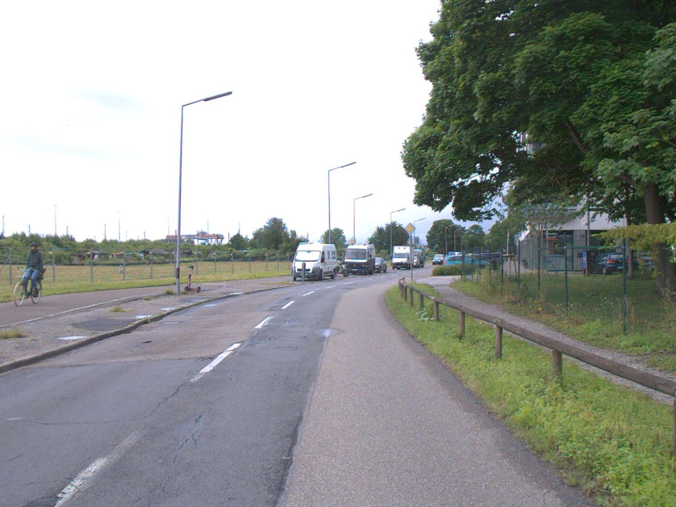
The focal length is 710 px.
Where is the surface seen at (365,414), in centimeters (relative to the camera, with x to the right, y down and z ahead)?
(26, 146, 679)

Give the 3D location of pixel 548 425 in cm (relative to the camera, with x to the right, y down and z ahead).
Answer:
(175, 136, 594)

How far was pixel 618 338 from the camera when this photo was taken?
37.7 feet

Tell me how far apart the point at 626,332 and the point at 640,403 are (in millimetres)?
5814

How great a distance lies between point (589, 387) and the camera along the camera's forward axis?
7397mm

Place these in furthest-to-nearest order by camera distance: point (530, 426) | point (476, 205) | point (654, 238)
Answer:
point (476, 205), point (654, 238), point (530, 426)

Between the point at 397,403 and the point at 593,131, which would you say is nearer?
the point at 397,403

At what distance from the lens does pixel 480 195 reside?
2744 centimetres

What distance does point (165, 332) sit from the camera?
17.0m

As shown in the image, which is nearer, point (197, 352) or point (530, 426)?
point (530, 426)

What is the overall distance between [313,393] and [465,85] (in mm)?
13940

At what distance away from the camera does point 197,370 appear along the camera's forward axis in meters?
9.58

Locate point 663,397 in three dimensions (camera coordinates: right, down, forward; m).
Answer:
(3.39, 1.42, 7.44)

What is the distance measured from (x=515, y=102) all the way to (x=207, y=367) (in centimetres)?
1435

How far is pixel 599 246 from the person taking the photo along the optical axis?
13338 mm

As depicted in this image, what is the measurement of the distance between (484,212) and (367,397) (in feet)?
63.6

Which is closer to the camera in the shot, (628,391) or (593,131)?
(628,391)

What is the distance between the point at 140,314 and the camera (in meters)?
21.3

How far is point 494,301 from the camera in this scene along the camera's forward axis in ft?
72.3

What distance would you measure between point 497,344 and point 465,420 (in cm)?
530

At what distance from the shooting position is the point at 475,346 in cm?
1067

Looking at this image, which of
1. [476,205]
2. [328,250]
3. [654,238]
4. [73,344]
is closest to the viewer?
[654,238]

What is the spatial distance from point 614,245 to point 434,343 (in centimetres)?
353
